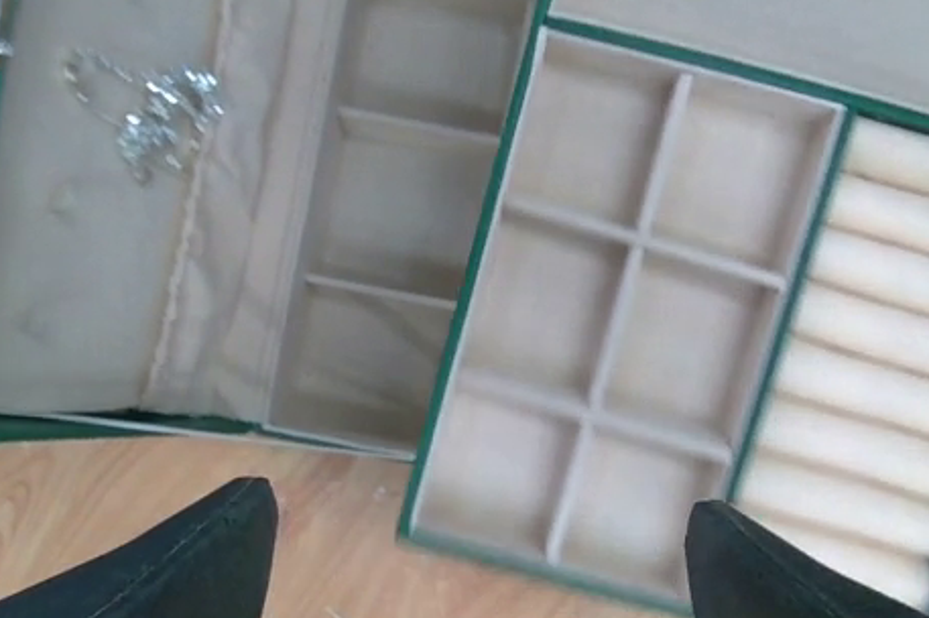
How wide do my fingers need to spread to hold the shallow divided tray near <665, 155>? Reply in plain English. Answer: Probably around 0.085 metres.
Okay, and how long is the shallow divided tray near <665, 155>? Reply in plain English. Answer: It's about 0.145 metres long.
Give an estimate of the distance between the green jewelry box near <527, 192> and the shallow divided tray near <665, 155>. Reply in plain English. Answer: approx 0.039 metres
